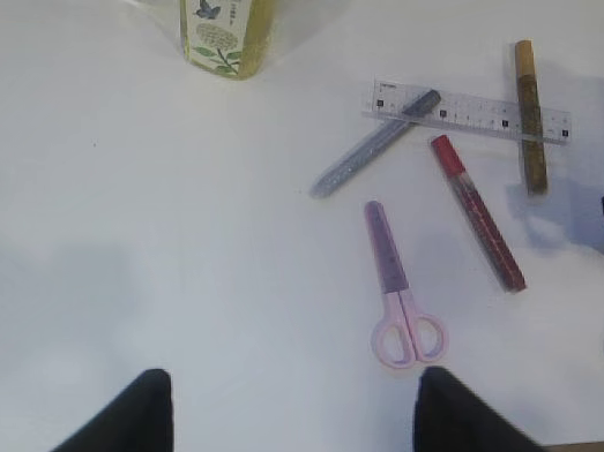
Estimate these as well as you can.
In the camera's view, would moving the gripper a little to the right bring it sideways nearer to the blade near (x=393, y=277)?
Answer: yes
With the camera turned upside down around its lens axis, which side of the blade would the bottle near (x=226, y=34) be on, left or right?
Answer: right
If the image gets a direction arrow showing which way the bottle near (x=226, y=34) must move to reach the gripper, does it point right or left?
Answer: right
